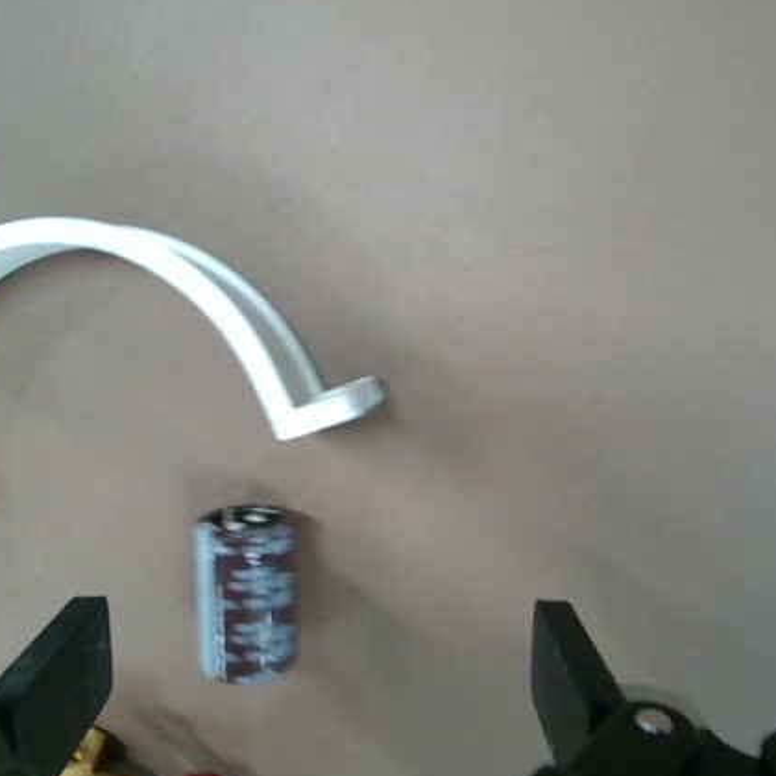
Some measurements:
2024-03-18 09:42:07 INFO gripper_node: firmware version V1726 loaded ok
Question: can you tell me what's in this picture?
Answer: a curved white piece and a dark cylindrical capacitor with pale markings sit on a plain brownish-grey surface, with black gripper fingers at the lower left and right and bits of something gold and red at the bottom edge.

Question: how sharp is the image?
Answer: it's a bit soft and blurry, so the print on the cylinder can't be read.

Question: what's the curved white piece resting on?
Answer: it's lying on a plain brownish-grey surface.

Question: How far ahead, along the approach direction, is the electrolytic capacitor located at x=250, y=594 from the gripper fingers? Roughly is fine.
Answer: 5 cm

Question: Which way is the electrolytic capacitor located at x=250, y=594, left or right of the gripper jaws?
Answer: Left

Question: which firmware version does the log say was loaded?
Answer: version V1726

